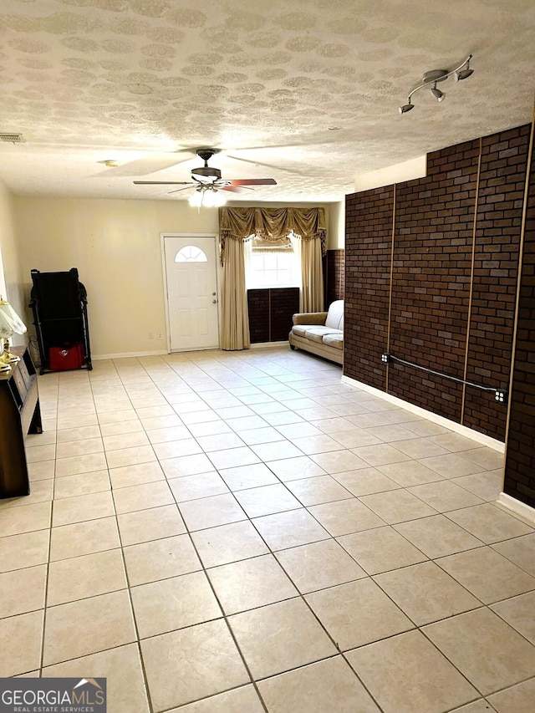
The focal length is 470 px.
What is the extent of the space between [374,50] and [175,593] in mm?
2679

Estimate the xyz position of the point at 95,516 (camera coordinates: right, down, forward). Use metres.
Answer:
(-1.02, 0.95, 2.78)

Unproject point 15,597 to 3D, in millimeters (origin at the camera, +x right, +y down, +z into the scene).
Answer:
(-1131, 1080, 2096)

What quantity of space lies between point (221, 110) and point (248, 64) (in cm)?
75

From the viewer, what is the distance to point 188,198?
23.0 feet

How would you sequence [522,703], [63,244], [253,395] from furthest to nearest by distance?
[63,244]
[253,395]
[522,703]

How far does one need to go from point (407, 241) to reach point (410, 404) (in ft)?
5.22

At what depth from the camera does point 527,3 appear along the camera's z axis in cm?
180

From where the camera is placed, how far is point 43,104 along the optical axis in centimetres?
290

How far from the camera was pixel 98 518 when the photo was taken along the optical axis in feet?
9.02

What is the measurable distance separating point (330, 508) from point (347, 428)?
1407mm

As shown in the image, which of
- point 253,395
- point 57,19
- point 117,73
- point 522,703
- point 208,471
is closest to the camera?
point 522,703

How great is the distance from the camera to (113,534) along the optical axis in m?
2.58

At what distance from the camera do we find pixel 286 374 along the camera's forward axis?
629 cm

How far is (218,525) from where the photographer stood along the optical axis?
8.68ft

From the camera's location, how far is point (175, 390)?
5.50 meters

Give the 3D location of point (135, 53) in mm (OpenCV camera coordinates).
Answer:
(-625, -1427, 2203)

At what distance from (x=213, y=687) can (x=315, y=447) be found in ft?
7.20

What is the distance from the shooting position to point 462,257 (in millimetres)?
3854

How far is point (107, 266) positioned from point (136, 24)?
5.56 m

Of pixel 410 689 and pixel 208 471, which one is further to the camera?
pixel 208 471

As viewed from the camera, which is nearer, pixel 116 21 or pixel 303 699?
pixel 303 699

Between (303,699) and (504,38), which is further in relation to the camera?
(504,38)
